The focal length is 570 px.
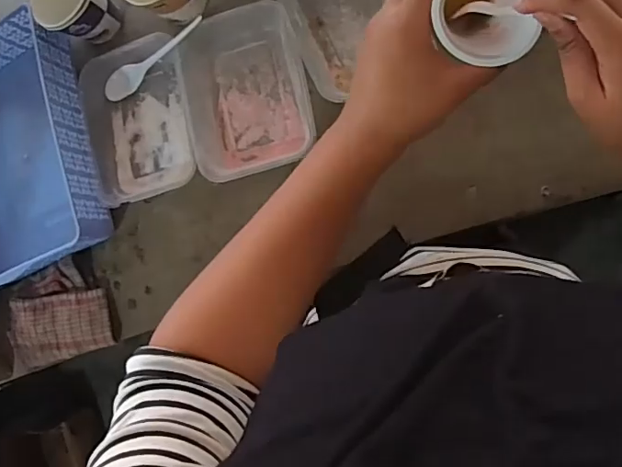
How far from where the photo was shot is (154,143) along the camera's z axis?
592 mm

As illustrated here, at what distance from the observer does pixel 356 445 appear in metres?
0.191

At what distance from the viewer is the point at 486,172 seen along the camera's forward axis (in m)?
0.538

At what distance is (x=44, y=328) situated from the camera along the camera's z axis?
58.3 centimetres

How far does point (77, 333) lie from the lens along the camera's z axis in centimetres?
58.0

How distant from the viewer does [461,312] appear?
23.1cm

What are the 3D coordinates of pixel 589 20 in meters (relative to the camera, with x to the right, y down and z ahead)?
(0.137, -0.114, 0.249)

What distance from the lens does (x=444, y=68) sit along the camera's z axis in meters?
0.345

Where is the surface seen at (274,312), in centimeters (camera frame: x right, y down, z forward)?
(-2.4, 5.2, 37.3)

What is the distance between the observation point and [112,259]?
0.598m

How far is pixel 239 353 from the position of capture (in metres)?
0.365
